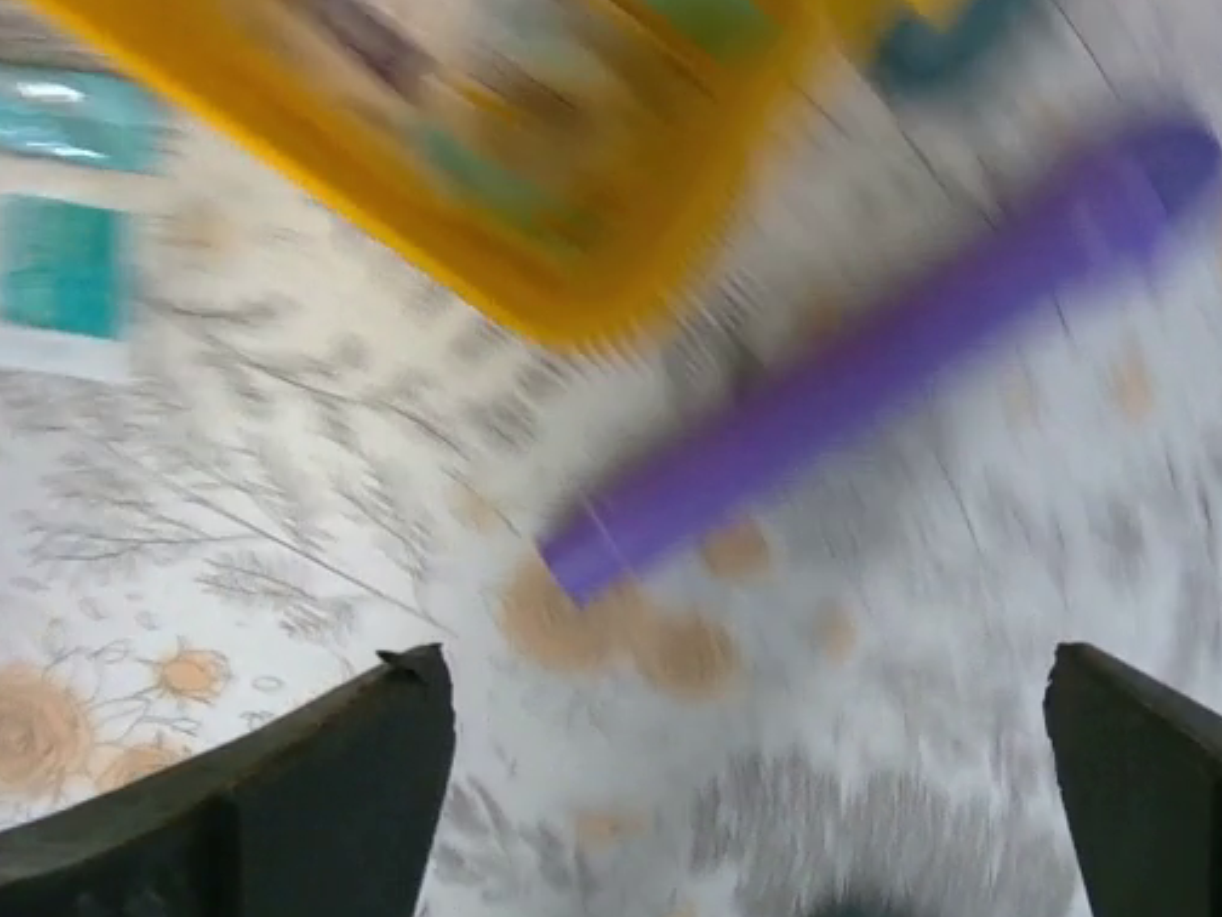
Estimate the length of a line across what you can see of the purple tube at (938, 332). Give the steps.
Real size ≈ 22.7 cm
Edges: (571, 596), (1212, 136)
Apparent size = √((1212 - 571)² + (596 - 136)²) = 789 px
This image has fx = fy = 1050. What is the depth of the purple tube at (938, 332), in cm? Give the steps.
Distance from the camera = focal length × real size / apparent size = 1050 × 22.7 / 789 = 30.2 cm
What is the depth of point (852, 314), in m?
0.332
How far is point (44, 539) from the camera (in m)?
0.307
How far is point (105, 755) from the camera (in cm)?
32.4
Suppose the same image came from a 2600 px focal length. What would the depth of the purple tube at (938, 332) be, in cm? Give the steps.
Distance from the camera = focal length × real size / apparent size = 2600 × 22.7 / 789 = 74.8 cm
